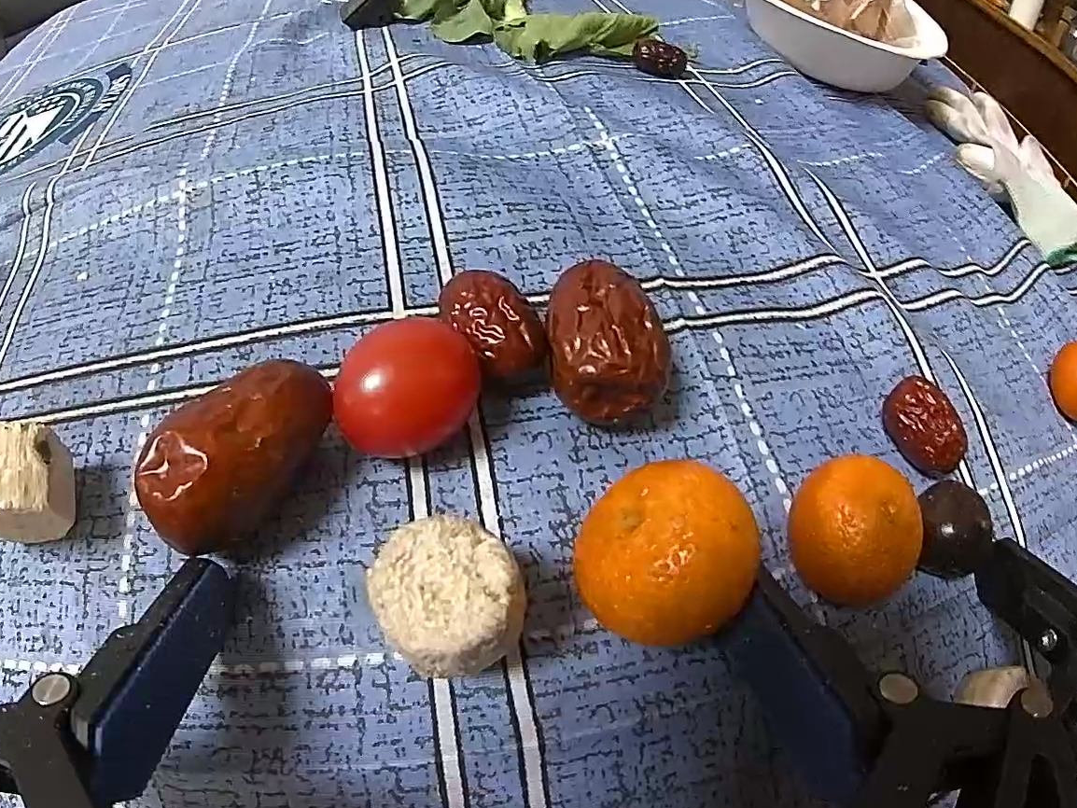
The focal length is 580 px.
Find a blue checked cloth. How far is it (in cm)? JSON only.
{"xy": [196, 179], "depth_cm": 18.2}
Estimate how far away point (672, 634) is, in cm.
9.0
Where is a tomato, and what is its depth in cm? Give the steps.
Pixel: (409, 381)
Edges: (333, 387), (479, 387)
Span in the image = 479 - 333 = 146 px
True span: about 3.0 cm
Distance = focal length * true span / span in the image = 580 * 3.0 / 146 = 11.9 cm
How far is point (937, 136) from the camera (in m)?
0.23
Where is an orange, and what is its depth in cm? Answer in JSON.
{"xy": [667, 545], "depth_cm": 9.0}
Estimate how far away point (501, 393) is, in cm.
13.9
